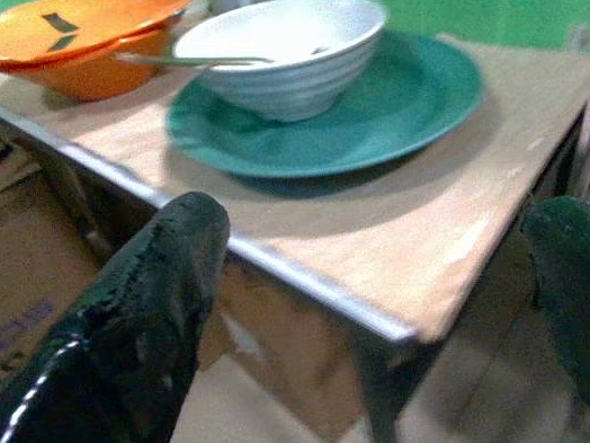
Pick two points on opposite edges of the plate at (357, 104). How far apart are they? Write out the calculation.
Real span ≈ 20.3 cm
Edge pixels: (182, 148), (481, 74)
Span in the image = sqrt((481 - 182)^2 + (148 - 74)^2) = 308 px
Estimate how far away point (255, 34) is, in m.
0.39
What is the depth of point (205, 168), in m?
0.31
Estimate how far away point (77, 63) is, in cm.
37.6
